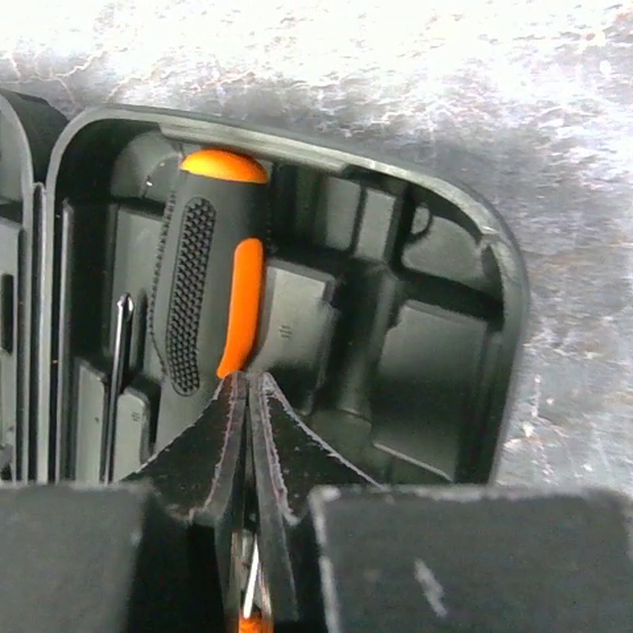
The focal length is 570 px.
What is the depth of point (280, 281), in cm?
14.7
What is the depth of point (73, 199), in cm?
18.2
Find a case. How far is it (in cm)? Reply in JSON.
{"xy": [7, 198], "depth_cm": 23.0}
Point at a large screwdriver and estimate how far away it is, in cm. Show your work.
Location: (209, 282)
Edges: (197, 391), (220, 151)
Span in the image = √((220 - 197)² + (391 - 151)²) = 241 px
Physical span ≈ 6.7 cm
Depth = focal length · physical span / span in the image = 570 · 6.7 / 241 = 15.8 cm
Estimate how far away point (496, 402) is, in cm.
11.5
